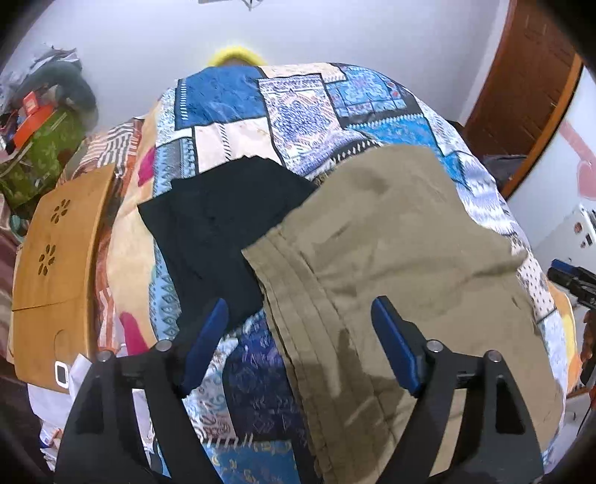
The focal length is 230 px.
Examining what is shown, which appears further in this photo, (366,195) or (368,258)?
(366,195)

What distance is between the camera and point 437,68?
1.16 meters

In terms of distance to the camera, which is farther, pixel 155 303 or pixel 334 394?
pixel 155 303

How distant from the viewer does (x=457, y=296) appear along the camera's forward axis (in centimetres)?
16.7

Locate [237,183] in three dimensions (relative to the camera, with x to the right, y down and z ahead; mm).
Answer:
(-100, -94, 359)

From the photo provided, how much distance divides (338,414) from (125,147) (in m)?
0.78

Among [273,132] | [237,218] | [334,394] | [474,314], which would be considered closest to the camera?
[334,394]

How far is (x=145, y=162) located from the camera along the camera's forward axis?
1.193 feet

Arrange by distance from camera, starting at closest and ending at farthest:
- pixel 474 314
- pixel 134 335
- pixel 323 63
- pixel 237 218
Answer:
pixel 474 314, pixel 134 335, pixel 237 218, pixel 323 63

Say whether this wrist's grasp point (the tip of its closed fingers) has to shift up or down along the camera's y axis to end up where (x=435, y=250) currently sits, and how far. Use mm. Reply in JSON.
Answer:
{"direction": "up", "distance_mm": 26}

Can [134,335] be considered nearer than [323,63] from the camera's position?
Yes

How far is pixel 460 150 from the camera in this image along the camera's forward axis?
412mm

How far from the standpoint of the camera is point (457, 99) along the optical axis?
1.46m

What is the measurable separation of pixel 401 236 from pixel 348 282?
0.215ft

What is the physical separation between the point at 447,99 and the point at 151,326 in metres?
2.40

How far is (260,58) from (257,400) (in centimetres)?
139.6

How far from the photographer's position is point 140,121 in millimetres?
534

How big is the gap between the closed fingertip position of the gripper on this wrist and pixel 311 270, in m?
0.09

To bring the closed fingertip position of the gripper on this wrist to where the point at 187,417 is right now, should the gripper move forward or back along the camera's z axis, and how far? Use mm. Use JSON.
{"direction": "back", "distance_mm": 90}

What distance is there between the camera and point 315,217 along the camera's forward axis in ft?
0.81

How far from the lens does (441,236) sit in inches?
7.57

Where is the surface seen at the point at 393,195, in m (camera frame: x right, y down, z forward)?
(0.100, -0.047, 0.224)

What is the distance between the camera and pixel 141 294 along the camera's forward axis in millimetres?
229

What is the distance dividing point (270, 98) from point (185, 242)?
380mm

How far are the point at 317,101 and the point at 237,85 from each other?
7.82 inches

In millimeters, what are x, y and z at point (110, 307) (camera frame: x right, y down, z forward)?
(-314, 112, 274)

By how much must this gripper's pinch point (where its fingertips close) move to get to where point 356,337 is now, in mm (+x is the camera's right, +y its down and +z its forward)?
(44, 38, 29)
